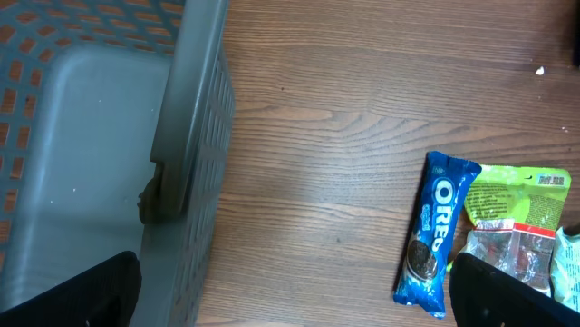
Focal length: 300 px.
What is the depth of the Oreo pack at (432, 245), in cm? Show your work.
True size ≈ 18.8 cm
Opposite edges: (418, 304), (455, 158)
Apparent size = sqrt((455 - 418)^2 + (304 - 158)^2) = 151 px
Depth = focal length * true size / apparent size = 300 * 18.8 / 151 = 37.4 cm
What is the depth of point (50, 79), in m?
0.368
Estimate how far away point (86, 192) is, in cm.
37.7
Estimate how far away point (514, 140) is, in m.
0.399
